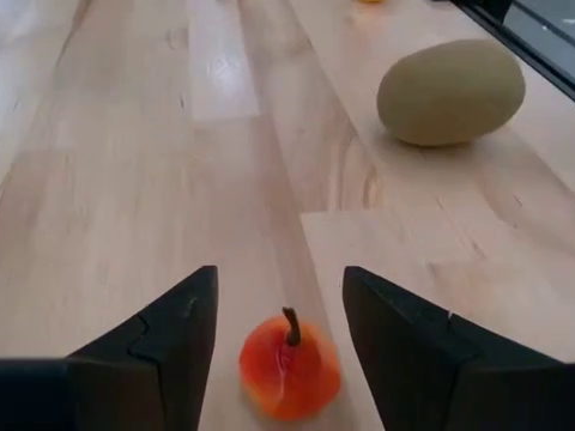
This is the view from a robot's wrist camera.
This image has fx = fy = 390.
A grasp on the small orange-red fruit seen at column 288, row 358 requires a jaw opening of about 0.028 metres.
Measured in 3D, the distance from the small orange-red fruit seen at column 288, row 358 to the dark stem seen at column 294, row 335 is 0.007 metres.
